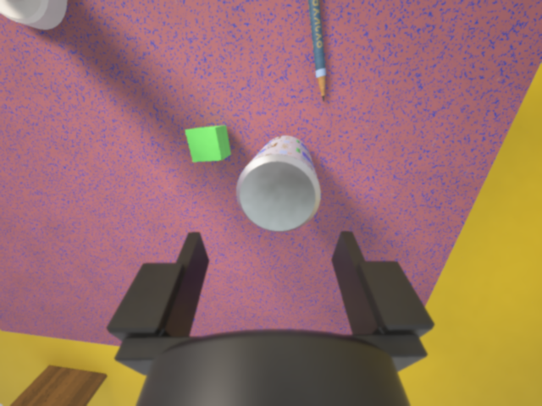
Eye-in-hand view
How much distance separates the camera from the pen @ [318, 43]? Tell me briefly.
Maybe 19.4 cm.

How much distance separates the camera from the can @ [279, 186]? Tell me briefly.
Maybe 14.4 cm.

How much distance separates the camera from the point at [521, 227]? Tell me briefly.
Maybe 91.6 cm.

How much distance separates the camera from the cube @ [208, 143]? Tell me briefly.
Maybe 22.3 cm.

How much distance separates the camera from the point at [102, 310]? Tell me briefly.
Maybe 46.0 cm.

